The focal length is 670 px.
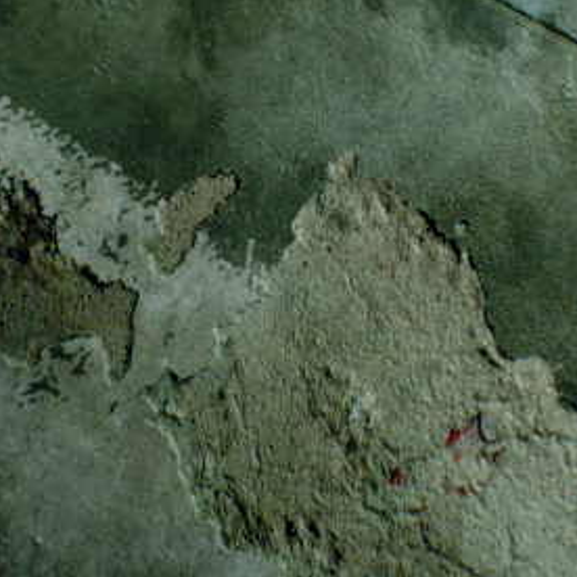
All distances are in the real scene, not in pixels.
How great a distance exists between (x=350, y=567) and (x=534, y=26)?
1.48 m

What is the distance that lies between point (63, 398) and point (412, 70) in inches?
53.7

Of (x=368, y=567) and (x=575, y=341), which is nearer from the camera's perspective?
(x=575, y=341)

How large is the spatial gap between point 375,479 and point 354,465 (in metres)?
0.06

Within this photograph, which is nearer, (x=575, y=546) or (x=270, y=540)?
(x=575, y=546)

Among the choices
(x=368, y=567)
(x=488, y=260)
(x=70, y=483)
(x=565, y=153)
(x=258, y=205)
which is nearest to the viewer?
(x=565, y=153)

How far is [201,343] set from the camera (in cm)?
197

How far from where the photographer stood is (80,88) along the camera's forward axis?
1795 mm

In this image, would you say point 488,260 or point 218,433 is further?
point 218,433

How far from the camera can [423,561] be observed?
1899mm

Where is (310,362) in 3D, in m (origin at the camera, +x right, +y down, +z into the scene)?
(0.06, 0.18, 1.90)

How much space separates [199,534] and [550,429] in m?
1.01

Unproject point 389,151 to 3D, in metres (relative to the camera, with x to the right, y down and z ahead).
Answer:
(0.27, -0.36, 1.72)

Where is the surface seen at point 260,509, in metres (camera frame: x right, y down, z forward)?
(-0.08, 0.58, 2.02)

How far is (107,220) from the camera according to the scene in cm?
190

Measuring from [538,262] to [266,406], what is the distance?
2.72 ft

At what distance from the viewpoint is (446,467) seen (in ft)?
6.08

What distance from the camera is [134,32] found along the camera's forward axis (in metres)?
1.73

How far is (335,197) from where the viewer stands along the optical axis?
1.79m

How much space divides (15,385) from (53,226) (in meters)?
0.49

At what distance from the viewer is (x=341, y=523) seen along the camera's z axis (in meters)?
1.96

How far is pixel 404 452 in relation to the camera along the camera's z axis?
1878 mm

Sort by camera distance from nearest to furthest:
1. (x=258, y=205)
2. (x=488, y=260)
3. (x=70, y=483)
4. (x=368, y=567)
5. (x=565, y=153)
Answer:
(x=565, y=153)
(x=488, y=260)
(x=258, y=205)
(x=368, y=567)
(x=70, y=483)
